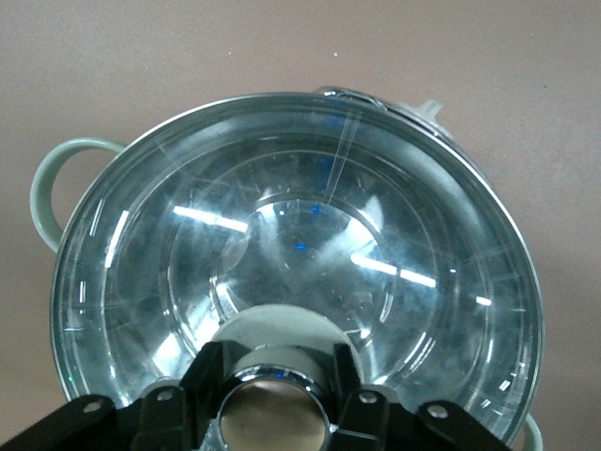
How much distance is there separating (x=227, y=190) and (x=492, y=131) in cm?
20.2

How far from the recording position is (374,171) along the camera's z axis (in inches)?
8.94

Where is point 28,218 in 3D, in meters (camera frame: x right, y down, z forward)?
(-0.235, -0.006, 0.331)

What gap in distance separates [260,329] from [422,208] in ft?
0.425

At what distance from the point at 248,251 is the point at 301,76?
13.8cm

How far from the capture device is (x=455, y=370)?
0.736ft

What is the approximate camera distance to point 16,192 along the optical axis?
0.329 m

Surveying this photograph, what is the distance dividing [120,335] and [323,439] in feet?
0.445

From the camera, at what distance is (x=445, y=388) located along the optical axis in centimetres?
22.6

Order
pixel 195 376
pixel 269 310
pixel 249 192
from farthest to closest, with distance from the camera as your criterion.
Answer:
pixel 249 192
pixel 269 310
pixel 195 376

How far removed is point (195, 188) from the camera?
0.723 ft

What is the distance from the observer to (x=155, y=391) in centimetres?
11.7

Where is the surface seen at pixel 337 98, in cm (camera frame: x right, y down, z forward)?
(1.6, -5.6, 17.2)

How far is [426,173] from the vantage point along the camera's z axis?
194mm

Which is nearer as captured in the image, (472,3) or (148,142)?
(148,142)

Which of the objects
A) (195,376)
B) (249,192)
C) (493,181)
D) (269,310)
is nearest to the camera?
(195,376)

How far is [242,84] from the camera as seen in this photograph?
298 mm

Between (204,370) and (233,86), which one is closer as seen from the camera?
(204,370)

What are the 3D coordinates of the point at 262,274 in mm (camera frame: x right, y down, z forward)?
(-29, 37, 292)

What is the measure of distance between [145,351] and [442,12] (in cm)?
30.4

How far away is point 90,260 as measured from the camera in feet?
0.632

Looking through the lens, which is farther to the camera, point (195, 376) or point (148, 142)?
point (148, 142)
